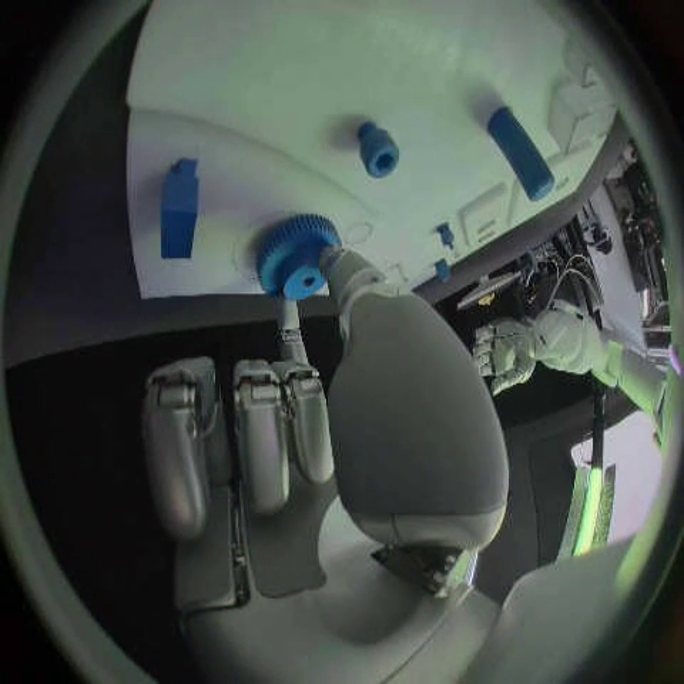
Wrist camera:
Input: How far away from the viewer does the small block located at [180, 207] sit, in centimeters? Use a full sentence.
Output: From the viewpoint of this photo, the small block located at [180, 207] is 4.5 cm away.
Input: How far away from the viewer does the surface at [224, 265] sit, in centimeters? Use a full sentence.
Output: From the viewpoint of this photo, the surface at [224, 265] is 11.3 cm away.
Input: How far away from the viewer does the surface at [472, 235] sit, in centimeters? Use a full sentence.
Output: From the viewpoint of this photo, the surface at [472, 235] is 18.7 cm away.
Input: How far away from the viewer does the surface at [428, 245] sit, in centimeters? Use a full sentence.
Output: From the viewpoint of this photo, the surface at [428, 245] is 19.8 cm away.
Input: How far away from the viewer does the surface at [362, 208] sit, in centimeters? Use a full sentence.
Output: From the viewpoint of this photo, the surface at [362, 208] is 11.4 cm away.
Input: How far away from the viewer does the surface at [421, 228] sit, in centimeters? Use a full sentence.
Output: From the viewpoint of this photo, the surface at [421, 228] is 15.8 cm away.
